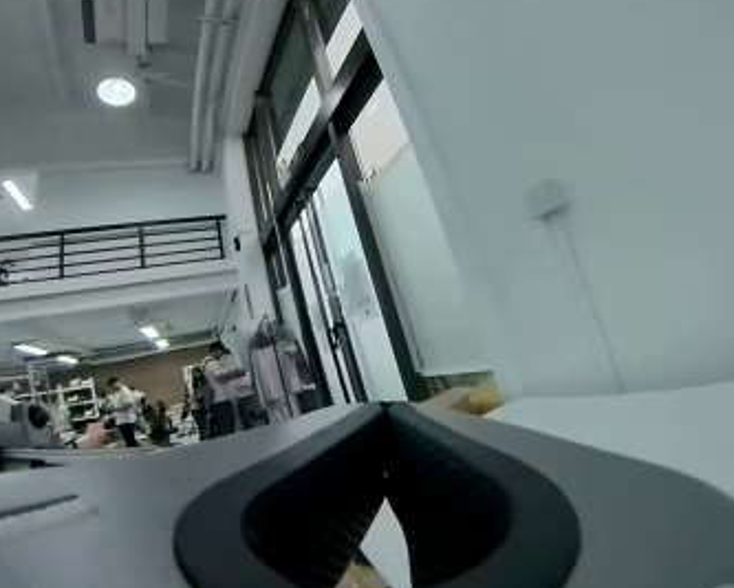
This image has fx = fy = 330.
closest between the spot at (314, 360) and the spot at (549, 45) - the spot at (549, 45)
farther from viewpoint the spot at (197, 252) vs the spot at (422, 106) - the spot at (197, 252)
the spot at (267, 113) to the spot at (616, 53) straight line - 421 centimetres
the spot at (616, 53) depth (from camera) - 49 centimetres
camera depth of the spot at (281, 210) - 344 centimetres
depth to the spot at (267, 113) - 381 centimetres
